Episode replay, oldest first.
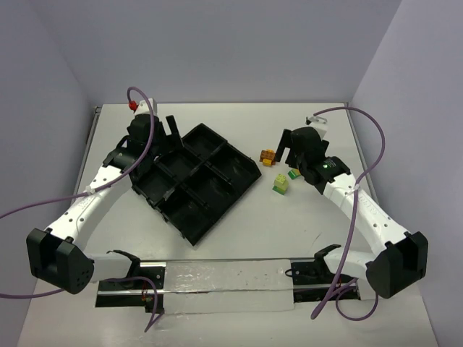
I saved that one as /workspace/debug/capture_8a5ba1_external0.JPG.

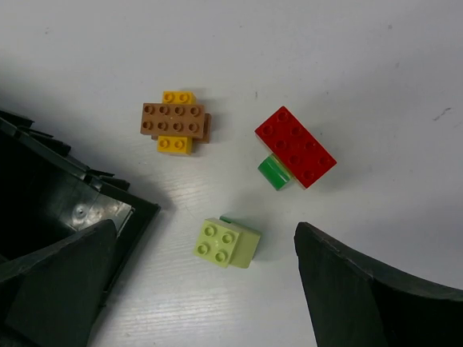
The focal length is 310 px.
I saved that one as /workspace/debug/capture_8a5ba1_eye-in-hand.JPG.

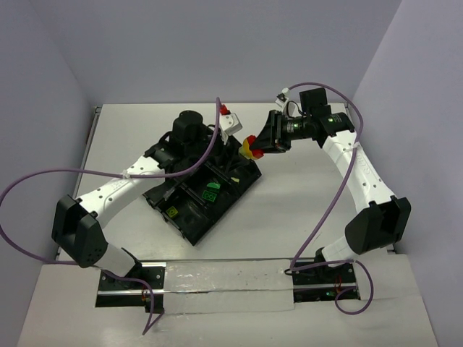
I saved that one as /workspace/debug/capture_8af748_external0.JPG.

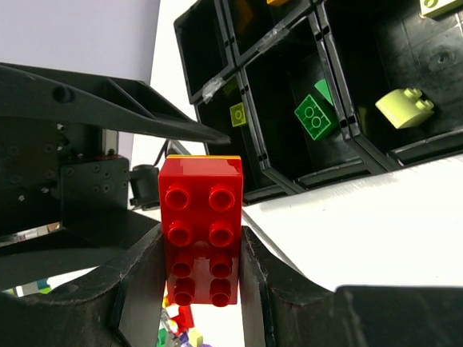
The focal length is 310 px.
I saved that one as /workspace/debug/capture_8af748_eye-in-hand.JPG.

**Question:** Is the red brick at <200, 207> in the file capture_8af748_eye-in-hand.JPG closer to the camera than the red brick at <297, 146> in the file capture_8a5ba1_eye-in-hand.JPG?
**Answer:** yes

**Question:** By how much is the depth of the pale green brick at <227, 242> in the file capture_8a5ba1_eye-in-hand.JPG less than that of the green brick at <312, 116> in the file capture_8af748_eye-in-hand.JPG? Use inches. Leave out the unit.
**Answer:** 4.9

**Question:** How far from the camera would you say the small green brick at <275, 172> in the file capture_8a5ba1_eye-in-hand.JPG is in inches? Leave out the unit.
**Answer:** 12.1

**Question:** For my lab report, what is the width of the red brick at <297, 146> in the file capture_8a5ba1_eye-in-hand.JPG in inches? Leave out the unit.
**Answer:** 1.2

